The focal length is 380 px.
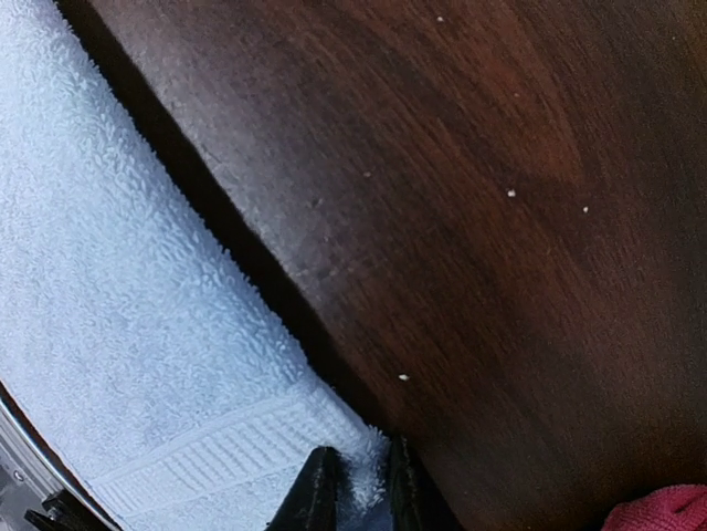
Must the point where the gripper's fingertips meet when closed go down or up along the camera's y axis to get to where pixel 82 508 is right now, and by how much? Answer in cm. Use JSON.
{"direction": "down", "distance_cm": 10.0}

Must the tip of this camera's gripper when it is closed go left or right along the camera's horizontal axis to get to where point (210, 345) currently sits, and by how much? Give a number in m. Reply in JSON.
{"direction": "left", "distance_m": 0.037}

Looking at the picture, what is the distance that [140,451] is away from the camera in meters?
0.10

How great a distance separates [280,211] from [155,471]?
102mm

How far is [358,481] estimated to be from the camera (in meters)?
0.09

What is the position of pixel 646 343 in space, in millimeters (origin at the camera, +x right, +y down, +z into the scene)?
(71, 20, 72)

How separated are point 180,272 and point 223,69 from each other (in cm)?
4.6

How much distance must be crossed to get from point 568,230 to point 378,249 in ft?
0.13

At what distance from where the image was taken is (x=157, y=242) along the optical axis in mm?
78

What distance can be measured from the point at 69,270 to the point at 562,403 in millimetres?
136

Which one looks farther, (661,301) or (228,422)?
(228,422)

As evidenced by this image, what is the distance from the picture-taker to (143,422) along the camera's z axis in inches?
3.74

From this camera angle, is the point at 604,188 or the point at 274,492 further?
the point at 274,492

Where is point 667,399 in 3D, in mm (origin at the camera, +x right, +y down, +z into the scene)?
(87, 38, 75)

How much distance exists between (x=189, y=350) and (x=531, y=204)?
0.08 meters

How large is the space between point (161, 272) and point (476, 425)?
0.09m

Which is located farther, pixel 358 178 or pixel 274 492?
pixel 274 492

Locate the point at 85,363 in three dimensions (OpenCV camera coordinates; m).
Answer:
(-0.085, 0.031, 0.092)

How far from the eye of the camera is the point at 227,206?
77 mm

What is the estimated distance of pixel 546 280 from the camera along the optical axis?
0.07 metres

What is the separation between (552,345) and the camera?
0.08 meters

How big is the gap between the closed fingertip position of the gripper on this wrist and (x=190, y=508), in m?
0.07

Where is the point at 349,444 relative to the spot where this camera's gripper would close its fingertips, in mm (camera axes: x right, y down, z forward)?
(-4, -10, -7)

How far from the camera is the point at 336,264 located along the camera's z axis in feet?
0.26

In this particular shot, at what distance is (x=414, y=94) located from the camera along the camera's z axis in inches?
2.55
